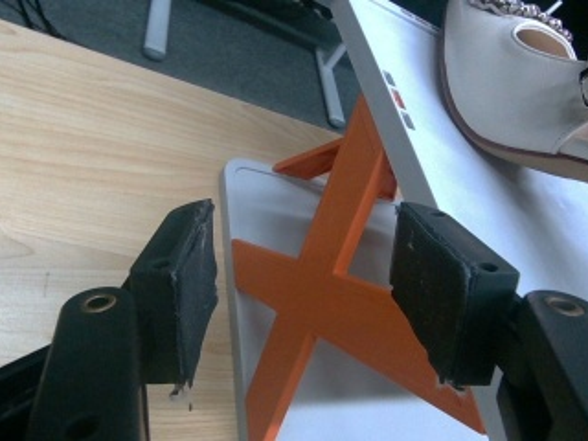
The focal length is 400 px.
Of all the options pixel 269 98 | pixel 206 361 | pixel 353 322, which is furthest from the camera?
pixel 269 98

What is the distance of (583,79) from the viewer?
0.148 m

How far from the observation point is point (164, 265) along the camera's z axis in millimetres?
73

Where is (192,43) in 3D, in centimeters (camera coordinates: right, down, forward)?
(-37.1, -64.5, 142.5)

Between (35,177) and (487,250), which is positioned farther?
(35,177)

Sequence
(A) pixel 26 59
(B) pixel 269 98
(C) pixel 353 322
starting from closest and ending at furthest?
(C) pixel 353 322 < (A) pixel 26 59 < (B) pixel 269 98

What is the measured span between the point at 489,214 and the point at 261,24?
5.982ft

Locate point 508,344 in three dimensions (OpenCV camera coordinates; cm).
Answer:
(3.9, 2.3, 7.5)

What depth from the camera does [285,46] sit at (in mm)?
1761

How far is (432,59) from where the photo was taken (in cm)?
23.2

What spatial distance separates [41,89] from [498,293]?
32.5cm

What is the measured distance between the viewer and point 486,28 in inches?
7.94

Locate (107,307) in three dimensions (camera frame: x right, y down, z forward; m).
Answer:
(-0.032, 0.015, 0.066)

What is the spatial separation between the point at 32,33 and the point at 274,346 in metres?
0.307

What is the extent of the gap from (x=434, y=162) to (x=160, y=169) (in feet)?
0.698

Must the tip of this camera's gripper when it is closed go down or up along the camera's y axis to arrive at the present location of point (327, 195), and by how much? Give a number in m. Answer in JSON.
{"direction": "up", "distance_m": 0.020}

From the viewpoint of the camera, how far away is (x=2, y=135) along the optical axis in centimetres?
24.8

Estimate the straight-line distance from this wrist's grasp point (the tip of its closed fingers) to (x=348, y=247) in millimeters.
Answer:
73

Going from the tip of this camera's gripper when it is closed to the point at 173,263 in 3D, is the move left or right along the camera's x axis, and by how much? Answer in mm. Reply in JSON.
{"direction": "left", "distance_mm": 24}

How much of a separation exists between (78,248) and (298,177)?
0.196 metres

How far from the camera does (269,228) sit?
31.8cm

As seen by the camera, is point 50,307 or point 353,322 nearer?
point 353,322

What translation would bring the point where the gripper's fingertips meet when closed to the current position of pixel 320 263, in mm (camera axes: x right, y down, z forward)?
(10, 13, 79)

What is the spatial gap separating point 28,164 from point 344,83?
1724 millimetres

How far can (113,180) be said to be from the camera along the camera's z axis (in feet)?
0.901

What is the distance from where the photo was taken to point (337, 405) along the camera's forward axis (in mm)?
268
